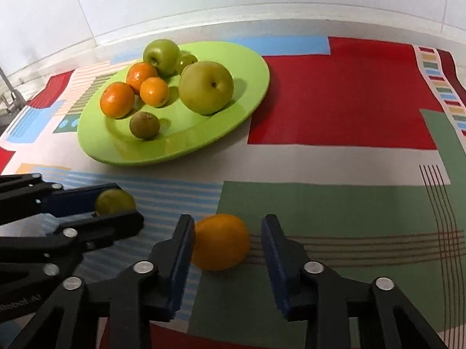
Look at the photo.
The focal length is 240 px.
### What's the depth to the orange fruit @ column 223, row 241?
around 12.0cm

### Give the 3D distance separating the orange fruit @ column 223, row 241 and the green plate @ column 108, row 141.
around 15.9cm

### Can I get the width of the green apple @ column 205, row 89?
around 4.8cm

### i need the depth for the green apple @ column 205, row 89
around 19.7cm

